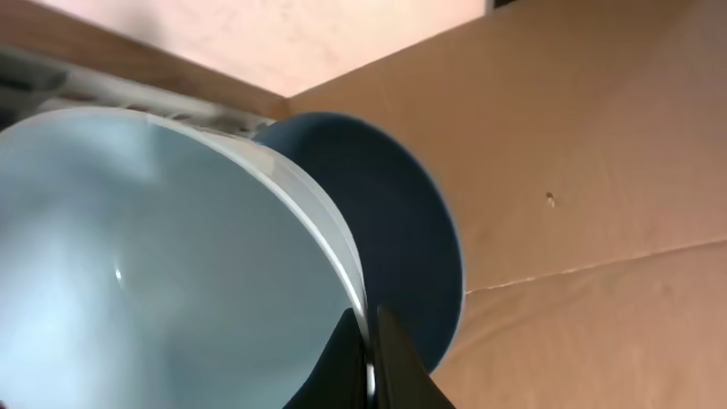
**Question:** How far is the light blue bowl at pixel (x=170, y=261) from me, looking through this camera? (Unit: millimetres) Leave out the unit.
**Answer:** 145

**Question:** The dark blue plate at pixel (x=397, y=227) to the surface at (x=466, y=182), how far? (Unit: millimetres) Leave out the unit.
**Answer:** 353

**Question:** In terms of depth, which comes first from the camera: the surface at (x=139, y=335) or the dark blue plate at pixel (x=397, y=227)?
**Answer:** surface at (x=139, y=335)

**Question:** How far off is the surface at (x=723, y=217) from the light blue bowl at pixel (x=170, y=261)? (Unit: millimetres) Leave out the unit.
**Answer:** 633

**Question:** For the surface at (x=466, y=182) and the surface at (x=258, y=64), which is farther from the camera?
**Answer:** surface at (x=466, y=182)

**Question:** What is the Euclidean distance between the surface at (x=139, y=335) and the surface at (x=250, y=101)? (Unit: millimetres) Leave out the unit.
**Answer:** 450

**Question:** Where along the depth axis is the surface at (x=679, y=366), counting from the camera? (Unit: millimetres) Leave out the unit.
**Answer:** 503

**Question:** Distance from camera: which is greater, the surface at (x=723, y=217) or the surface at (x=435, y=226)?
**Answer:** surface at (x=723, y=217)

